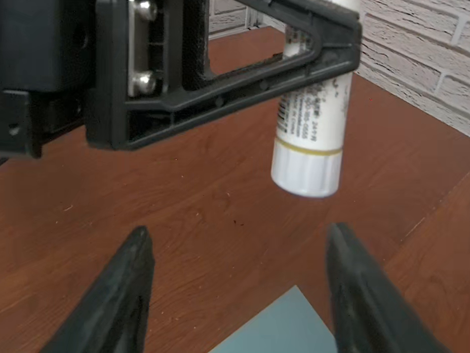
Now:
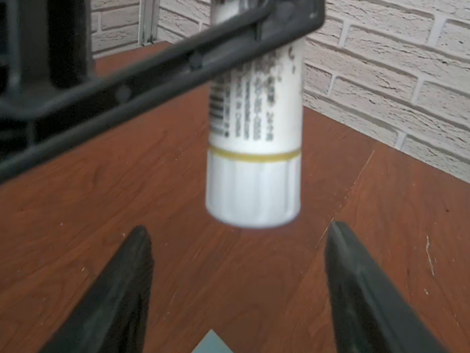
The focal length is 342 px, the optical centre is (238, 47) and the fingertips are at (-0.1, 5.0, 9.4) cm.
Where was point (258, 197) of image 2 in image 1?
[302, 176]
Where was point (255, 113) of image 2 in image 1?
[304, 121]
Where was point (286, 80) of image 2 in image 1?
[329, 101]
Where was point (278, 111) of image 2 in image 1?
[321, 122]
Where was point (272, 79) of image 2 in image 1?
[318, 100]
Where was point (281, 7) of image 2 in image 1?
[326, 54]
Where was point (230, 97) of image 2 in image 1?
[289, 107]
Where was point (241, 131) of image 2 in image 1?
[294, 130]
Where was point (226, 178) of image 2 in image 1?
[283, 160]
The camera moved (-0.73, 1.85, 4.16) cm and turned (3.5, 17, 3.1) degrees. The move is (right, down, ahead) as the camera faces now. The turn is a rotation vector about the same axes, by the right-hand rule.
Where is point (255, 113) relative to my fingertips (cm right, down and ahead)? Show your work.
In image 1: (304, 121)
Lens distortion: small, but non-square pixels can throw off triangulation
Depth ≈ 7.9 cm
Right of the camera = (x - centre x) · depth / focal length = (255 - 238) · 7.9 / 342 = 0.4 cm
Down from the camera = (y - centre y) · depth / focal length = (113 - 47) · 7.9 / 342 = 1.5 cm
From the fingertips = (right, down, depth) - fingertips = (0.4, 1.5, 7.9) - (-0.1, 5.0, 9.4) = (0.5, -3.5, -1.5) cm
If I closed now, would that point be between the fingertips? no
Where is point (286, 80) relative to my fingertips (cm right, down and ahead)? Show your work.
In image 1: (329, 101)
Lens distortion: small, but non-square pixels can throw off triangulation
Depth ≈ 8.1 cm
Right of the camera = (x - centre x) · depth / focal length = (286 - 238) · 8.1 / 342 = 1.1 cm
Down from the camera = (y - centre y) · depth / focal length = (80 - 47) · 8.1 / 342 = 0.8 cm
From the fingertips = (right, down, depth) - fingertips = (1.1, 0.8, 8.1) - (-0.1, 5.0, 9.4) = (1.2, -4.2, -1.3) cm
If I closed now, would that point be between the fingertips? no
